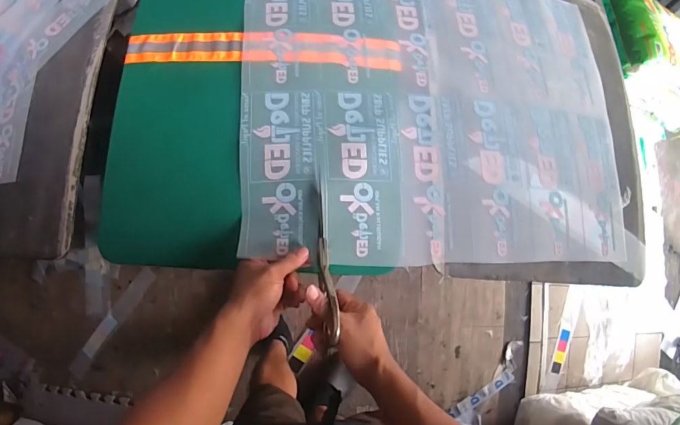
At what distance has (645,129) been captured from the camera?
1.615 metres

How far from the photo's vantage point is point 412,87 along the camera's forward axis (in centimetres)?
58.5

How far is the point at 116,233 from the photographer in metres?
0.505

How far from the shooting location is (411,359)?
1331mm

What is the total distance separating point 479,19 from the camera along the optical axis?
2.042 feet

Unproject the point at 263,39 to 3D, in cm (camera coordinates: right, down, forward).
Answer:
(-10.4, -25.4, 57.1)

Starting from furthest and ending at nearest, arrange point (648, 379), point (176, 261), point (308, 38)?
point (648, 379) > point (308, 38) > point (176, 261)

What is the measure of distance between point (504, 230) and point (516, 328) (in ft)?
3.171

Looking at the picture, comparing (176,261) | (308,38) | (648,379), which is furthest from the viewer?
(648,379)

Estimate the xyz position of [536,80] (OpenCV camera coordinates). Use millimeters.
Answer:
(317, -220, 609)

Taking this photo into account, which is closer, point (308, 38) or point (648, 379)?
point (308, 38)

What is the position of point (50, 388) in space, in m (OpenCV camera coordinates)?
(-1.025, 0.597, 1.149)

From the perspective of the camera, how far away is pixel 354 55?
0.580 m

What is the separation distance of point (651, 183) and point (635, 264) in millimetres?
1667

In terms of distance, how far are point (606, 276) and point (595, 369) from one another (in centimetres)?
115.5

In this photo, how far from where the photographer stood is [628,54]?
1.007 metres

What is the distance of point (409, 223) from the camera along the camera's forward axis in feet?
1.797

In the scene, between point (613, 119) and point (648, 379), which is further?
point (648, 379)

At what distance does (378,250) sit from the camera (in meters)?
0.536

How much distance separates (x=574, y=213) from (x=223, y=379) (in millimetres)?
544

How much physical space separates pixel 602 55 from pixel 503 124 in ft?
1.002

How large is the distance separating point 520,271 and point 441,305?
2.716 feet
